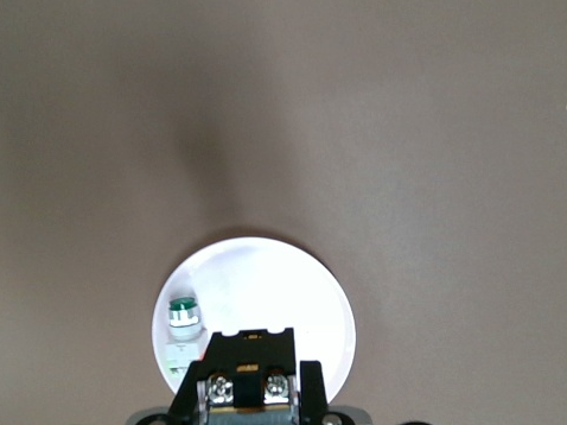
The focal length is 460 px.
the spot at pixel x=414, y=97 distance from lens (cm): 39.9
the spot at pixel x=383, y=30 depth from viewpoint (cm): 39.4
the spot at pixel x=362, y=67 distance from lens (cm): 39.9
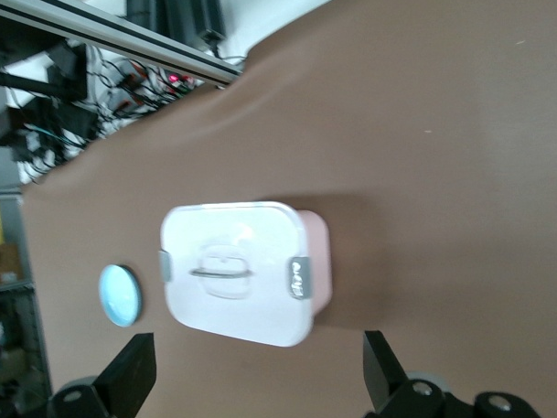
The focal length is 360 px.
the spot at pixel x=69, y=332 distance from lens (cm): 129.3
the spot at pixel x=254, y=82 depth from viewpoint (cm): 75.5
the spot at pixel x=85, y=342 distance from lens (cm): 123.0
